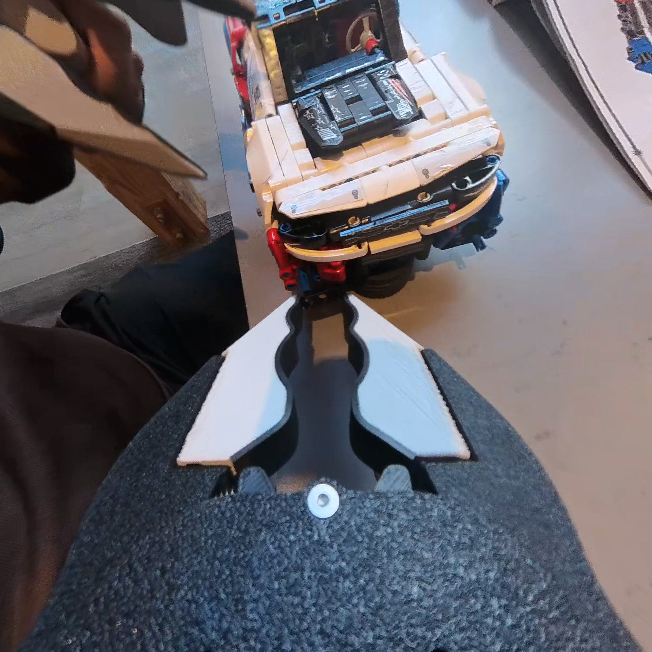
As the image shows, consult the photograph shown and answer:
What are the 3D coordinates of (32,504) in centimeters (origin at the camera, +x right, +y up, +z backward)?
(-16.8, -10.2, -15.7)

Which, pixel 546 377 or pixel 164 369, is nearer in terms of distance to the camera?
pixel 546 377

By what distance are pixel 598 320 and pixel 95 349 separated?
1.212ft

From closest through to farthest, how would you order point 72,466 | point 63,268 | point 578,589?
1. point 578,589
2. point 72,466
3. point 63,268

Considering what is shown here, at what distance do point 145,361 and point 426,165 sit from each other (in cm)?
31.1

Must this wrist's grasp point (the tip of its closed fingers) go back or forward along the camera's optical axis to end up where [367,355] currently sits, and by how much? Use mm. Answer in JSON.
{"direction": "back", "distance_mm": 59}

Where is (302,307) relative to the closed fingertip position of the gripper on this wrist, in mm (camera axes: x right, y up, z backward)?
(-15, -2, -27)

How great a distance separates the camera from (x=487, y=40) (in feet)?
0.805

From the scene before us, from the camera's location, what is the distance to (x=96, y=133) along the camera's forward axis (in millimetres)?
127

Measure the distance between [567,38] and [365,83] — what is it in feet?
0.632

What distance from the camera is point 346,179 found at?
12.6cm

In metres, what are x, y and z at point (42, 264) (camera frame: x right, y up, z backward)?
(-1.315, 0.288, -1.269)

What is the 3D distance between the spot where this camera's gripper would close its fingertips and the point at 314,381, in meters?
0.049

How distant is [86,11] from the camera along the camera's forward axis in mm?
147

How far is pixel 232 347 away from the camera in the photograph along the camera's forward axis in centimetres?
9.7

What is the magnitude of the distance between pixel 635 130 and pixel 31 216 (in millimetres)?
2176

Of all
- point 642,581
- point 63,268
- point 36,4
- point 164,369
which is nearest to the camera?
point 642,581

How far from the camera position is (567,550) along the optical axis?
0.160 feet

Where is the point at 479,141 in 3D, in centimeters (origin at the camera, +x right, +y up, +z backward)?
(6.6, 7.9, -11.7)

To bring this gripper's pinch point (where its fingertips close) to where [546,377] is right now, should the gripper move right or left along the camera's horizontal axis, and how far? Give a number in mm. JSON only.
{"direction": "right", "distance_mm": 116}

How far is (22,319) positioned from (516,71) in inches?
67.84

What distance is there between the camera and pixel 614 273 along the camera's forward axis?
6.15 inches

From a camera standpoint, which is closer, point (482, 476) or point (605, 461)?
point (482, 476)

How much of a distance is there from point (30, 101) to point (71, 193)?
188.2cm

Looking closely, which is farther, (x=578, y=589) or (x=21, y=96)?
(x=21, y=96)

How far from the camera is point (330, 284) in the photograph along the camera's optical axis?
0.161 m

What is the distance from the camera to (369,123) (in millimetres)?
126
